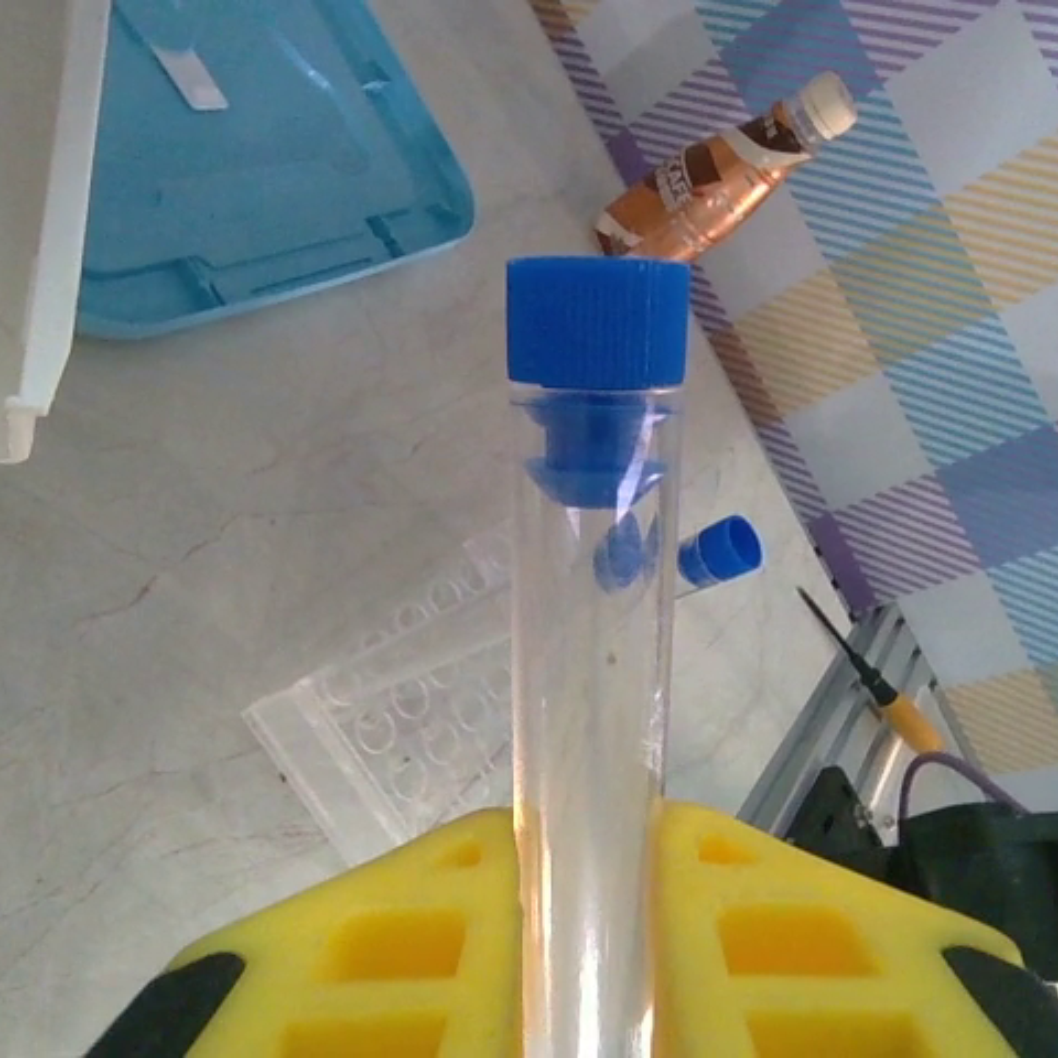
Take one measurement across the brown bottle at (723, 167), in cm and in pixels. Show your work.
Actual span ≈ 5.1 cm
Edges: (703, 139), (754, 211)
Span in pixels = √((754 - 703)² + (211 - 139)²) = 88 px
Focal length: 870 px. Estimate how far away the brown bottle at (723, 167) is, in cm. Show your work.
Distance from the camera = focal length × actual span / span in pixels = 870 × 5.1 / 88 = 50.4 cm
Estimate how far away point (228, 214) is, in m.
0.341
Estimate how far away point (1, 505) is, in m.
0.251
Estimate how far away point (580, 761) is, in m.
0.074
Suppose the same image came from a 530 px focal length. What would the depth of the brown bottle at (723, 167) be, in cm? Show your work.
Distance from the camera = focal length × actual span / span in pixels = 530 × 5.1 / 88 = 30.7 cm
